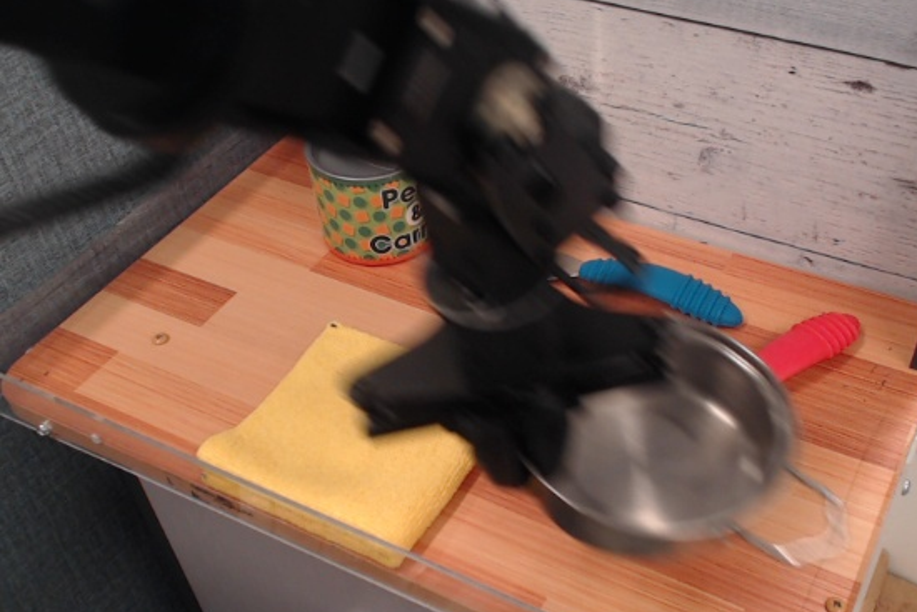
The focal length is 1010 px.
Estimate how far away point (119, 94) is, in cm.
15.3
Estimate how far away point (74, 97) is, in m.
0.159
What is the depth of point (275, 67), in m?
0.172
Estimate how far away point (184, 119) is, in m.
0.155
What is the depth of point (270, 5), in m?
0.149
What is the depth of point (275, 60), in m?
0.171
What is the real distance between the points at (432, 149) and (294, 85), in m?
0.036
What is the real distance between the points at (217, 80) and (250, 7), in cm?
1.2
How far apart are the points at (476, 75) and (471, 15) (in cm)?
1.2
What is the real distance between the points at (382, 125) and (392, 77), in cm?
0.9
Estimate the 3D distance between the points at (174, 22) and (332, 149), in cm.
4.6
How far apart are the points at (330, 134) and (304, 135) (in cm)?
0.5
